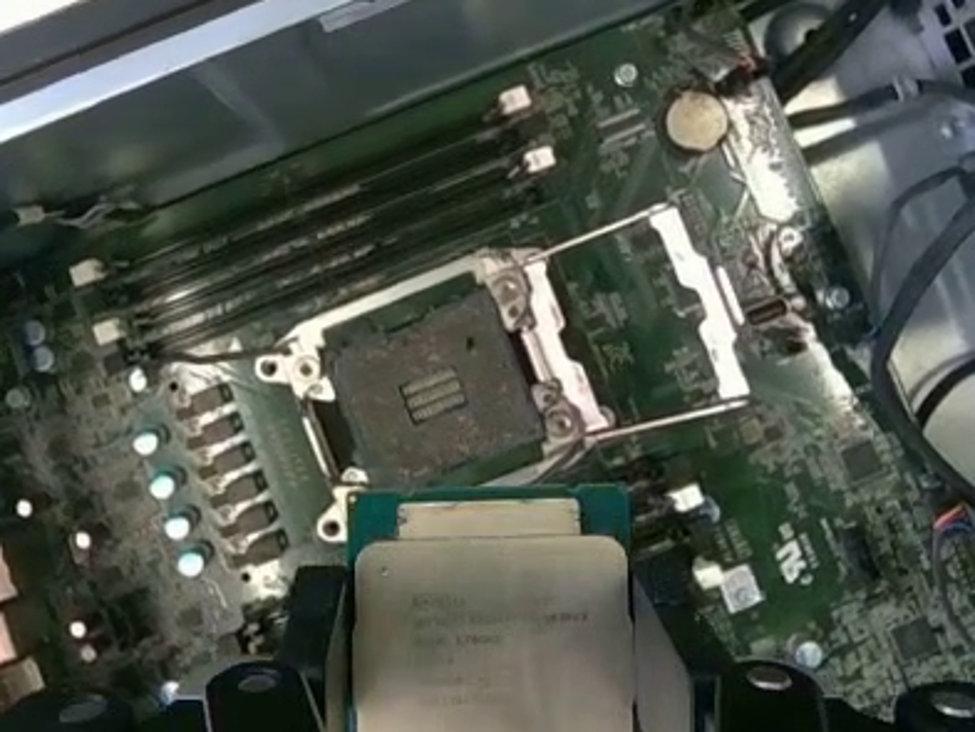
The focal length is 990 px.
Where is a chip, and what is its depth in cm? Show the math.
Pixel: (432, 393)
Endpoints: (348, 436), (522, 369)
Span in the image = √((522 - 348)² + (436 - 369)²) = 186 px
True span ≈ 6.0 cm
Depth = focal length · true span / span in the image = 990 · 6.0 / 186 = 31.9 cm
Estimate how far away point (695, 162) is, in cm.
32.7
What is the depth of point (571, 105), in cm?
32.9
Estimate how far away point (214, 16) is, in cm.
18.1
